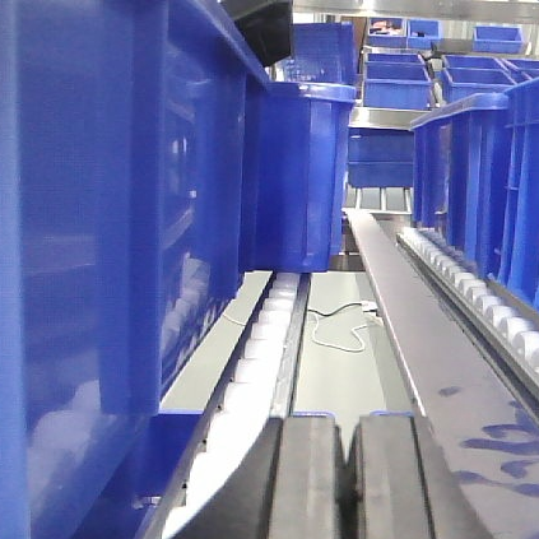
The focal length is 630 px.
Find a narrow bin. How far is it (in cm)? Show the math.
Pixel: (303, 154)
Opposite edges: (292, 271), (310, 84)
Span in pixels = √((310 − 292)² + (271 − 84)²) = 188 px
Real span ≈ 16.9 cm
Depth = focal length × real span / span in pixels = 630 × 16.9 / 188 = 56.6 cm
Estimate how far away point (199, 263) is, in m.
0.333
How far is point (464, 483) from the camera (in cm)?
24.2
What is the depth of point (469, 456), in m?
0.267
